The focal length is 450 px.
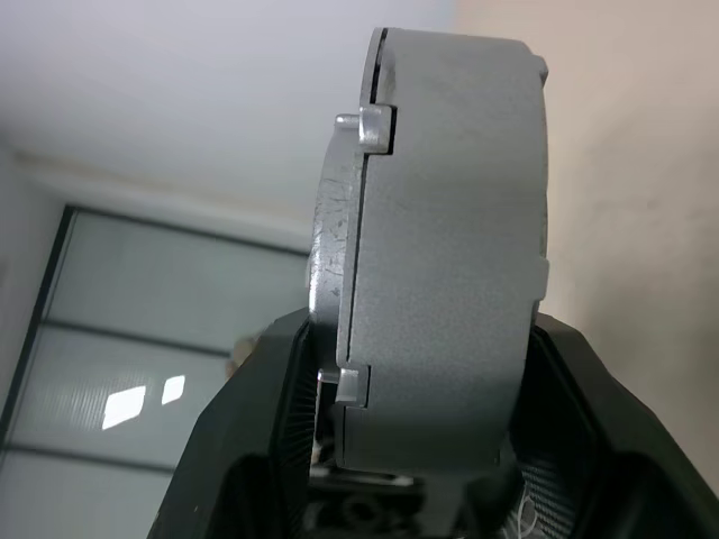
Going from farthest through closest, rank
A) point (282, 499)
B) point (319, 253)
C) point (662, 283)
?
1. point (662, 283)
2. point (319, 253)
3. point (282, 499)

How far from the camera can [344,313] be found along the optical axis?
0.233 feet

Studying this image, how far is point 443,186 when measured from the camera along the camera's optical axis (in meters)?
0.072

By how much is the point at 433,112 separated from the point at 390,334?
0.039 metres

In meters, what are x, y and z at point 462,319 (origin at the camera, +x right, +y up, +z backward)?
(0.017, -0.008, -0.070)

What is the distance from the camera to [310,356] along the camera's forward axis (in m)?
0.082

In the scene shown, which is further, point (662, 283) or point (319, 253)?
point (662, 283)

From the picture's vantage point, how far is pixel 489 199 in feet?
0.234

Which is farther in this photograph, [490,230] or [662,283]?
[662,283]

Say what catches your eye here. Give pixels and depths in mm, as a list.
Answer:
- housing [451, 224]: 70 mm
- thin silver lid [334, 253]: 81 mm

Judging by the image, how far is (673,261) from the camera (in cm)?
19.0

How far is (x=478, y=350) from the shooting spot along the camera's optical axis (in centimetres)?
7.0

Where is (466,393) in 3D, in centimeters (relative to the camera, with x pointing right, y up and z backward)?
(1.8, -2.0, -7.2)

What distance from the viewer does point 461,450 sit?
0.250 feet

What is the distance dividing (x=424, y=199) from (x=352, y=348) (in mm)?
27

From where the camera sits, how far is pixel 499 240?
7.0 cm

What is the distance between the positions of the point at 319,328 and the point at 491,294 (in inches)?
1.25
